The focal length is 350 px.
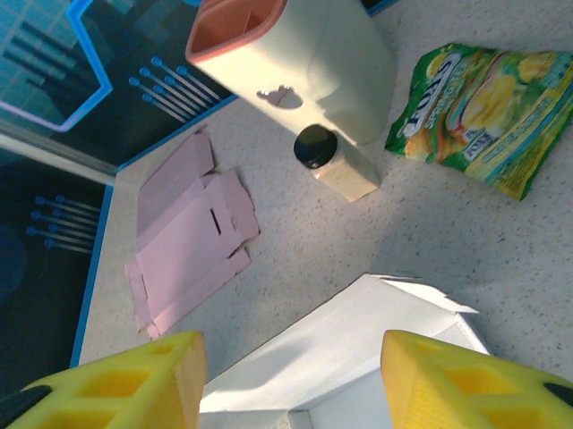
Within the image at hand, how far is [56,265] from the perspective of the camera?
787 millimetres

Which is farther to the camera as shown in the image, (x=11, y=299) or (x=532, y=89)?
(x=11, y=299)

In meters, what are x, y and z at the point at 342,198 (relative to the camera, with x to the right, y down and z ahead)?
(0.066, -0.023, 0.424)

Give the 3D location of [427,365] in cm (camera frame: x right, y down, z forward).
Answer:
(2.8, 2.9, 6.9)

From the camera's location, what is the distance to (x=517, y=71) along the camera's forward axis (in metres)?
0.29

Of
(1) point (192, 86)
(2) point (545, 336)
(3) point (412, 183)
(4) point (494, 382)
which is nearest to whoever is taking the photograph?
(4) point (494, 382)

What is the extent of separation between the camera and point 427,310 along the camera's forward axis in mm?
266

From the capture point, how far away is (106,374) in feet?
0.23

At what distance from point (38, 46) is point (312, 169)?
0.55 m

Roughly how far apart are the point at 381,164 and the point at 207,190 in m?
0.28

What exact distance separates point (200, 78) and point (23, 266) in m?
0.55

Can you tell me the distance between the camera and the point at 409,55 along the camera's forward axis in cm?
42.3

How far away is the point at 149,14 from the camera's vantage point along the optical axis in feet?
1.71

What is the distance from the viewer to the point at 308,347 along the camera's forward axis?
0.24m

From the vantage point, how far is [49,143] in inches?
31.70

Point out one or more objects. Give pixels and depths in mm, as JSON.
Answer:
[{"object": "white box", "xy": [358, 349], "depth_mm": 280}]

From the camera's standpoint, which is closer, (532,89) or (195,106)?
(532,89)

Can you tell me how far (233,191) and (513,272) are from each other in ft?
1.23
